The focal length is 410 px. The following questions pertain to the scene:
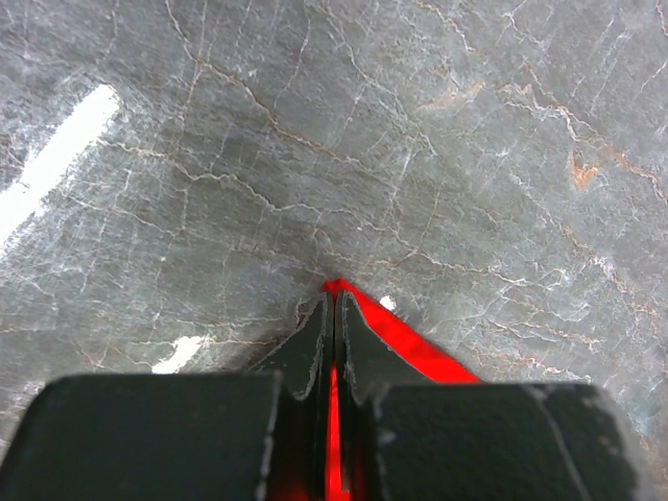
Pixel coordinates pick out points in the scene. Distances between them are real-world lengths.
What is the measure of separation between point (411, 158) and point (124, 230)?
0.318 ft

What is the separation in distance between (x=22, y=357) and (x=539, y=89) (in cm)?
19.9

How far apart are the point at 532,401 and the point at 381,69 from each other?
12.2cm

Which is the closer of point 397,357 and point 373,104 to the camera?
point 397,357

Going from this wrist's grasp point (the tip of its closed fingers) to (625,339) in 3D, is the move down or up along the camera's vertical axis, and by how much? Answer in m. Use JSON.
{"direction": "down", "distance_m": 0.033}

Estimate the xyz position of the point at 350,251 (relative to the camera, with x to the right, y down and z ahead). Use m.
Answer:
(0.004, 0.000, 0.151)

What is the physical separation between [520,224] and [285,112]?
112 mm

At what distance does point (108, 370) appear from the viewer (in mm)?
133

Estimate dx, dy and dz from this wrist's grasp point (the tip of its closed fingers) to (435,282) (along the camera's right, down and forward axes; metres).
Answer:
(0.042, -0.006, 0.021)

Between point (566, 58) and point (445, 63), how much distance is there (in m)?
0.055

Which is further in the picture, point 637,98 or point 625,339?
point 625,339

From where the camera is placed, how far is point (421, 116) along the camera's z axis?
0.142 metres

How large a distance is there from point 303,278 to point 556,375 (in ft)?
0.548

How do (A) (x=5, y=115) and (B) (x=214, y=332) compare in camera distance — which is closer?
(A) (x=5, y=115)

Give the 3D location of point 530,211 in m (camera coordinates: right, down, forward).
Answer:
(0.083, -0.018, 0.176)

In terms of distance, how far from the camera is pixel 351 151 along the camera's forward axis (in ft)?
0.450

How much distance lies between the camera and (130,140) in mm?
113

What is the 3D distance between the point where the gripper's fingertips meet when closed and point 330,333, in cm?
4.6

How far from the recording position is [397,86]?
0.135 metres

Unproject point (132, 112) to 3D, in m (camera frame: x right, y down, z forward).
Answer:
(-0.057, -0.038, 0.111)

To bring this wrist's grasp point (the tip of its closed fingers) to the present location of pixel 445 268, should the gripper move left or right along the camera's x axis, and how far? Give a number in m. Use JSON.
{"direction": "right", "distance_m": 0.045}

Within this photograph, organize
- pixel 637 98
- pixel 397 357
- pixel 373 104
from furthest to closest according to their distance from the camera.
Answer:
pixel 637 98
pixel 373 104
pixel 397 357

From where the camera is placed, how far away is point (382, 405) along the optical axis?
1.27 inches

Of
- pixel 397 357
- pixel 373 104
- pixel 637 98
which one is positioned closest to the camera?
pixel 397 357

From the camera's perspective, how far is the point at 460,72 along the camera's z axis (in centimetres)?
14.1

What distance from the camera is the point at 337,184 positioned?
140 millimetres

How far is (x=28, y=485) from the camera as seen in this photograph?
29 millimetres
